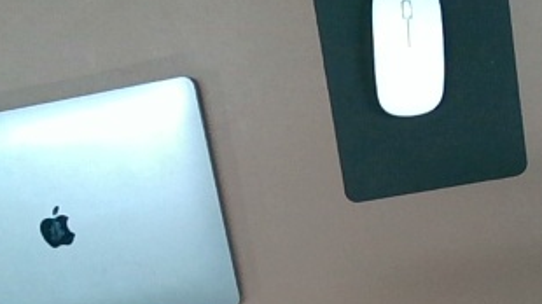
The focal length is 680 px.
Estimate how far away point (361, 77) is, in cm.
59.2
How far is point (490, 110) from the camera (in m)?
0.60
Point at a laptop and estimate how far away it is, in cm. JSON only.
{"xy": [65, 217], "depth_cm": 61.6}
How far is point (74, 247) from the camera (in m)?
0.62
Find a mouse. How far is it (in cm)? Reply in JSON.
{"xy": [408, 28], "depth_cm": 55.4}
